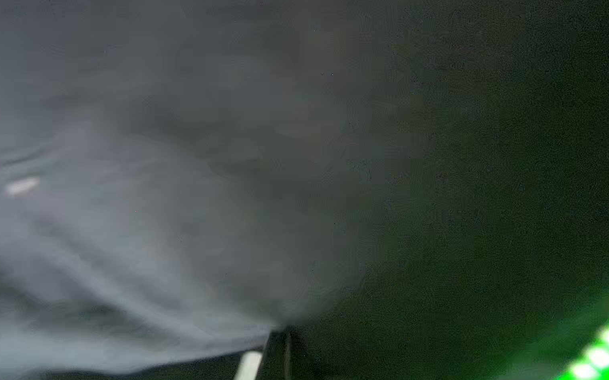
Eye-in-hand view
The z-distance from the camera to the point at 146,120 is three inches.
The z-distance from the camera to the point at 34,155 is three inches.
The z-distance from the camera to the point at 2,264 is three inches.
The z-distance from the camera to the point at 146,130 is three inches.
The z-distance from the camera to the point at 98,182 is three inches.
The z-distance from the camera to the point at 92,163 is three inches.
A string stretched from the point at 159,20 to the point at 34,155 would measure two inches.
